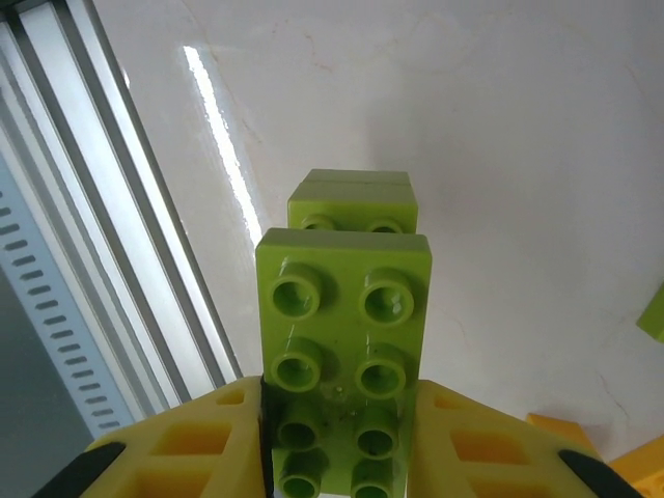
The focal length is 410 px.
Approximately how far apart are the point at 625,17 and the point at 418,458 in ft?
0.743

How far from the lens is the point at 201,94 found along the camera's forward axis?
221 mm

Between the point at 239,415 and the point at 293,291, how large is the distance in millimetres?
24

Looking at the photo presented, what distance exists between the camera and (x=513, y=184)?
0.217m

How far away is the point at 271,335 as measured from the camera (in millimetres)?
80

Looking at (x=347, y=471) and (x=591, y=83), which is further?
(x=591, y=83)

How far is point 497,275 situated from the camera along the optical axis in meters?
0.233

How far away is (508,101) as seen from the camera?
0.205 metres

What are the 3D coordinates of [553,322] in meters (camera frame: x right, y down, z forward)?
(0.131, 0.043, 0.238)

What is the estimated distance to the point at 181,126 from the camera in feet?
0.746

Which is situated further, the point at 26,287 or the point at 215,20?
the point at 26,287

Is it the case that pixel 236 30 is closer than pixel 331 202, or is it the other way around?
pixel 331 202

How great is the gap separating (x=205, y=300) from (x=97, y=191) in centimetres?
9.3

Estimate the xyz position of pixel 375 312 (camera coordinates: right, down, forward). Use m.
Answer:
(0.008, 0.012, 0.074)

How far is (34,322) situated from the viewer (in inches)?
11.01

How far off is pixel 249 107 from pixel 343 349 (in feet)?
0.579

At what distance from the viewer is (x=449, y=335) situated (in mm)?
248

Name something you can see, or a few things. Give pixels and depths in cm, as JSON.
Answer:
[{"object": "long brick", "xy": [346, 333], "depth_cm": 7.8}]
